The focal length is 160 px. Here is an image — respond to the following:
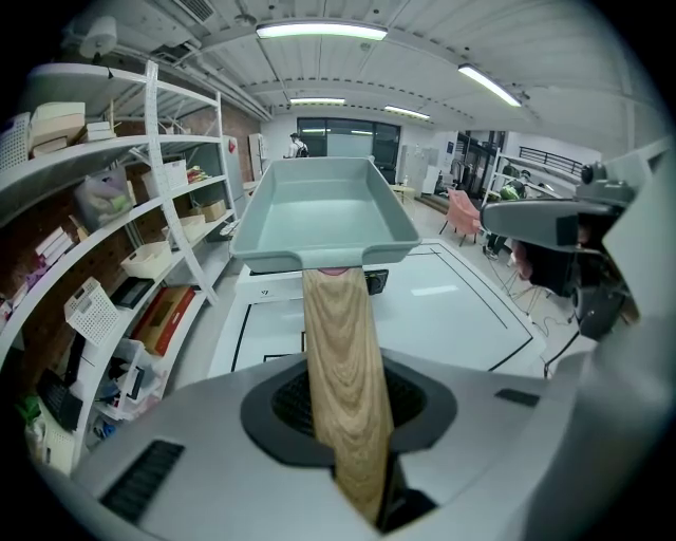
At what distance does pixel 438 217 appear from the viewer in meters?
3.73

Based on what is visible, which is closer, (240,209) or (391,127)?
(240,209)

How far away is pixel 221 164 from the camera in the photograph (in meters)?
1.40

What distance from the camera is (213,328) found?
112.9 cm

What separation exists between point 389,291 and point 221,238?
7.948 ft

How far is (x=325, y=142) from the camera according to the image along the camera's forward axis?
14.376ft

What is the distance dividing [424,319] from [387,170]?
524.4cm

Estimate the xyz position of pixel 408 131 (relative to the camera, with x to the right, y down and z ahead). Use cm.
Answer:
(229.6, -476.4, 421.7)

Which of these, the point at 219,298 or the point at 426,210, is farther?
the point at 426,210

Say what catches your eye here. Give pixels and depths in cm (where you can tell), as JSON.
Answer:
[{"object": "pan", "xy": [323, 211], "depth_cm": 17.2}, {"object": "handle", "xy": [342, 359]}]

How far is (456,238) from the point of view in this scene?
2.74 meters

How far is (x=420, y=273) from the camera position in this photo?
0.48m

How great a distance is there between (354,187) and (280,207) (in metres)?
0.10

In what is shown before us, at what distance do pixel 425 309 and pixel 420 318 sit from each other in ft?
0.12

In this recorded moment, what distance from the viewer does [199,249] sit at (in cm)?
178.2

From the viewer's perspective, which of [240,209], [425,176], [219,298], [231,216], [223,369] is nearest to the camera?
[223,369]

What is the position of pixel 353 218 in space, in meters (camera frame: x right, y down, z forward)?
(0.013, -0.056, 0.167)

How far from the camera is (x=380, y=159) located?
4.85 m
